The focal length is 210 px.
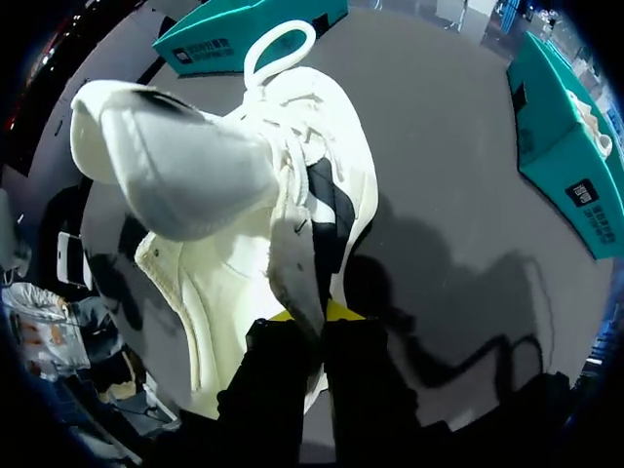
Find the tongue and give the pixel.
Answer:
(175, 156)

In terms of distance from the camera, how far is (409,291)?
0.19 meters

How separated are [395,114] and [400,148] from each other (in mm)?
53

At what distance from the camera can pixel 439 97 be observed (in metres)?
0.22

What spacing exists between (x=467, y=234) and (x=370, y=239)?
4.48 inches

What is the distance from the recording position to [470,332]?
162 mm

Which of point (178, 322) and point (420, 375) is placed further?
point (178, 322)

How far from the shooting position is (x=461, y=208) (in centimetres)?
19.1

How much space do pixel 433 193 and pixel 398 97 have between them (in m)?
0.14

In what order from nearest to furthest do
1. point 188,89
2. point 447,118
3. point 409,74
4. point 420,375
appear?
point 420,375
point 447,118
point 409,74
point 188,89

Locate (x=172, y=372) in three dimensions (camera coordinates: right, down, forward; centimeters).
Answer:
(-24.5, 25.3, 21.6)

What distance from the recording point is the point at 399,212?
0.20 meters

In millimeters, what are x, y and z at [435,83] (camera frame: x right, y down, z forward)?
(182, -216, 223)

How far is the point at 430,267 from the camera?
0.19 metres

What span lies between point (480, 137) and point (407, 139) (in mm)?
117

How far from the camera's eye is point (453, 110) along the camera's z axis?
21.1 cm

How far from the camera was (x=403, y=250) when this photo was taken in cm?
19.7

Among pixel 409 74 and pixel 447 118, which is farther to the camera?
pixel 409 74
